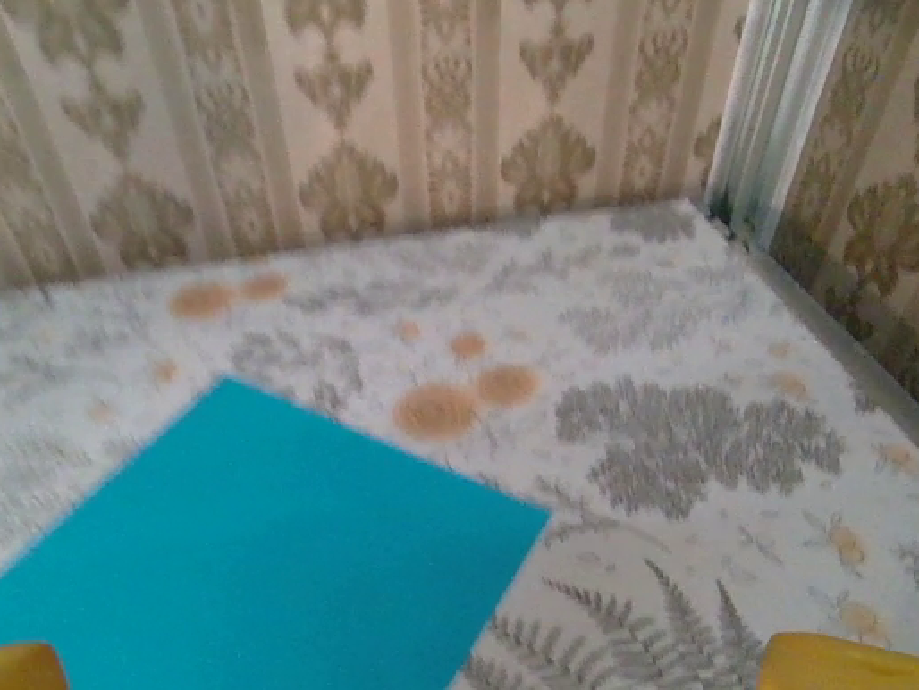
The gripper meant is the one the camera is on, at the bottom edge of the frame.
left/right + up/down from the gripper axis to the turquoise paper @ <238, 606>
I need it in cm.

To line the gripper up with the turquoise paper @ <238, 606> in its own frame, it should move 6.7 cm left and 12.1 cm down.

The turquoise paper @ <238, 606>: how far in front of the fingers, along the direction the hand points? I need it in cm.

In the pointing direction, the distance still to close between the jaws and the turquoise paper @ <238, 606> is 15.3 cm.

